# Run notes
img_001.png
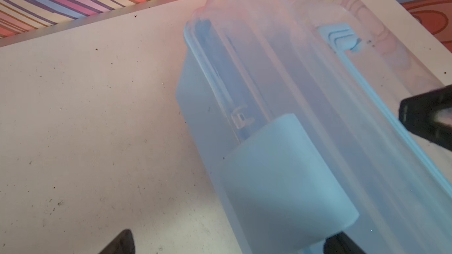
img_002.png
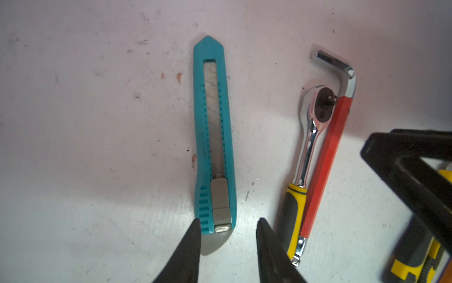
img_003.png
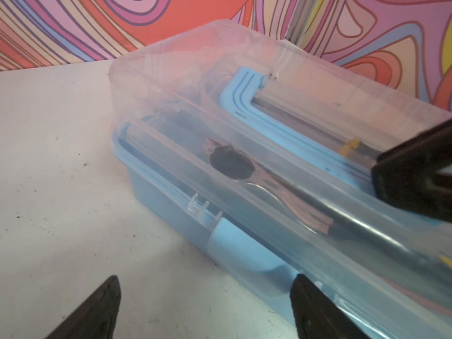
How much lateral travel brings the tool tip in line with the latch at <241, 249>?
To be in line with the latch at <241, 249>, the fingertips should slide 2.0 cm right.
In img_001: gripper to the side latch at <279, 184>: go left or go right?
For alignment with the side latch at <279, 184>, the direction of travel is right.
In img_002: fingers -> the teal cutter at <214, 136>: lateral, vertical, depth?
Getting the fingertips onto the teal cutter at <214, 136> requires moving 0.9 cm left, 3.1 cm up and 5.4 cm forward.
